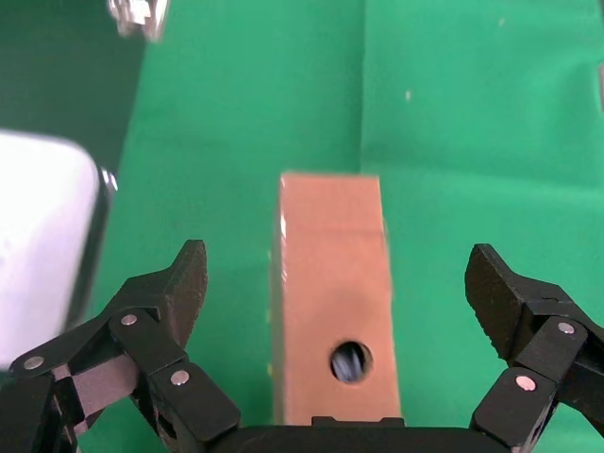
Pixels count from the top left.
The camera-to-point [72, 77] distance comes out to 21 inches.
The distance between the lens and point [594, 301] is 18 inches.
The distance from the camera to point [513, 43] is 22 inches.
